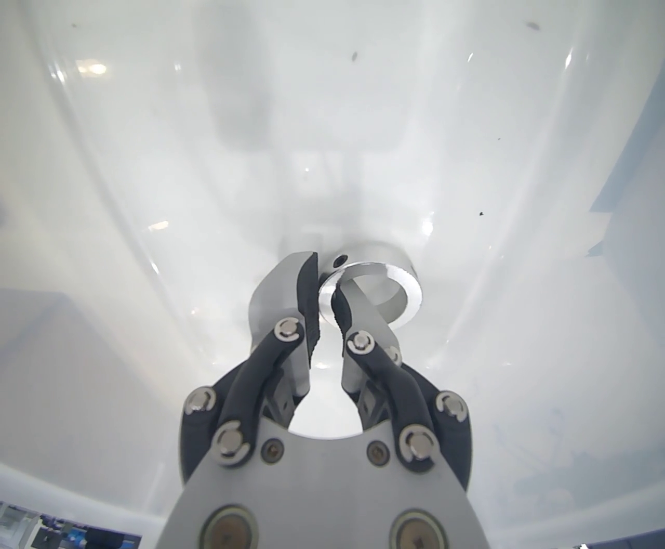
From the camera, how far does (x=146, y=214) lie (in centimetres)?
10.8

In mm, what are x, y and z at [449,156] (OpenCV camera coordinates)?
(45, -43, 87)

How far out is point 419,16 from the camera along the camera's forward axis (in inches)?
2.50

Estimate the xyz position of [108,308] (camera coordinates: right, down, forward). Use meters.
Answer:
(-0.137, 0.019, 0.152)

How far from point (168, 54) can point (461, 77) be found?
0.299 ft

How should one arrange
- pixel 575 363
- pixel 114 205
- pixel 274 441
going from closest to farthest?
pixel 274 441 < pixel 114 205 < pixel 575 363

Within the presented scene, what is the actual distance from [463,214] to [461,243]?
0.045ft

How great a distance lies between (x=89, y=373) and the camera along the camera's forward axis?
0.541ft

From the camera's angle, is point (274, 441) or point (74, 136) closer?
point (274, 441)

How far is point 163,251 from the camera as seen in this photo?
121 millimetres

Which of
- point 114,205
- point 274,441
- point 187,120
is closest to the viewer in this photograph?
point 274,441

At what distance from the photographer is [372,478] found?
0.054m

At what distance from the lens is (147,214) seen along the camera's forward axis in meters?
0.108

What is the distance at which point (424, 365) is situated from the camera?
17.3cm

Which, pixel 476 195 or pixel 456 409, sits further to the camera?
pixel 476 195

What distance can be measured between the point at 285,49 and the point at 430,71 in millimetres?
44

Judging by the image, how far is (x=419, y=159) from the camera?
0.289 ft

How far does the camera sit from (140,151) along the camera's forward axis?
91 millimetres

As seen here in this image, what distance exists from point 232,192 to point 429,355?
154mm

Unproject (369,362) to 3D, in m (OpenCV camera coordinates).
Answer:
(0.015, 0.027, 0.080)

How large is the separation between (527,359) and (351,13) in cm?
21.3

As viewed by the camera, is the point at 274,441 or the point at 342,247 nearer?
the point at 274,441

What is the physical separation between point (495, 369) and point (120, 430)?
0.294 meters
